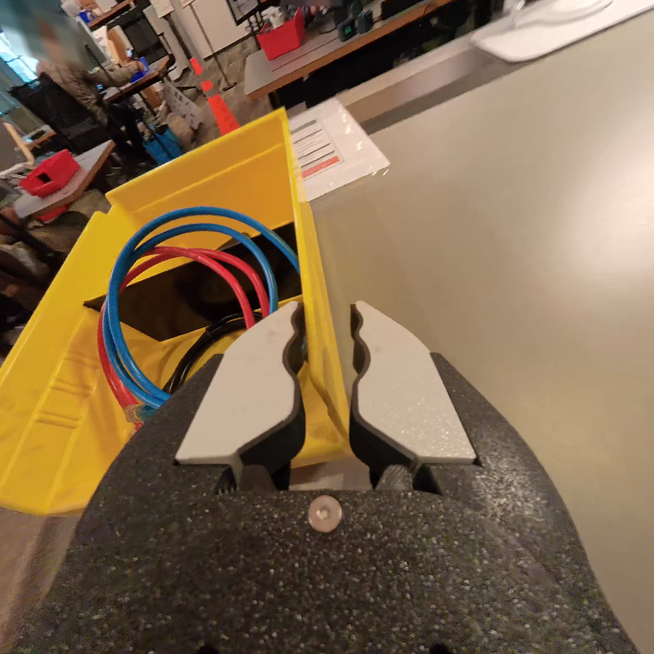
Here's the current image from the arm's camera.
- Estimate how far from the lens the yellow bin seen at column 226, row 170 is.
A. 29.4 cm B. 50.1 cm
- A
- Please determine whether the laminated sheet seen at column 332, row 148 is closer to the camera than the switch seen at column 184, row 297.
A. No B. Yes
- A
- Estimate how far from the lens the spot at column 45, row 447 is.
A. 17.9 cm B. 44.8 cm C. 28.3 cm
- A
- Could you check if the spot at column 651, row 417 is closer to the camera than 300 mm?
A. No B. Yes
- B
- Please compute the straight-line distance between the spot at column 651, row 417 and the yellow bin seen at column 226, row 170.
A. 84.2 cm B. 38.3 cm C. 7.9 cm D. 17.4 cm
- B
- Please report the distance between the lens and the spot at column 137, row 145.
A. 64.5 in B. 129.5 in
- B
